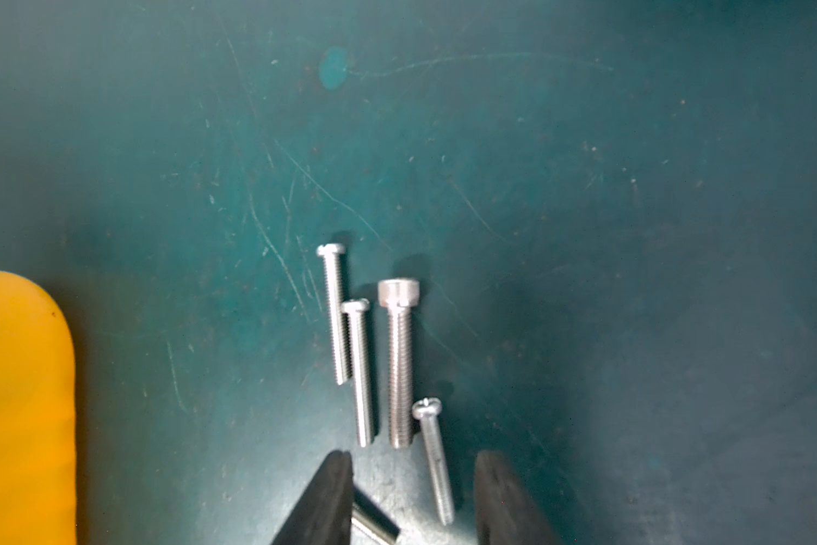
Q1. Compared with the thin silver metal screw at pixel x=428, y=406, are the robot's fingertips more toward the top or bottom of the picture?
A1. bottom

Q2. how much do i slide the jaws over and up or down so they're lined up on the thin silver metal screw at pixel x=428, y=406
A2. right: 0.4 inches, then up: 0.1 inches

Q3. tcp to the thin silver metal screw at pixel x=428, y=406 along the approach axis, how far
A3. 0.8 inches

